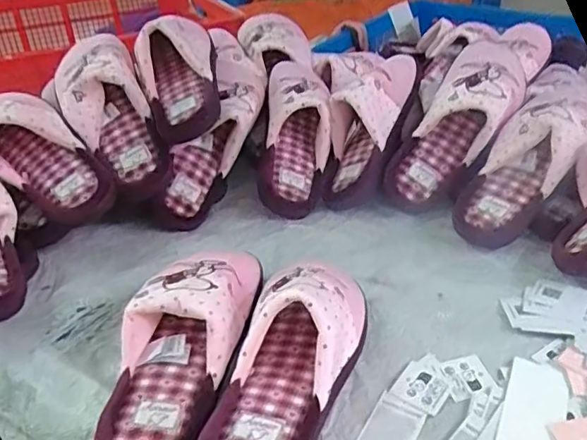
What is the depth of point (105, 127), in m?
0.61
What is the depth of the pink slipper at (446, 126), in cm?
67.2
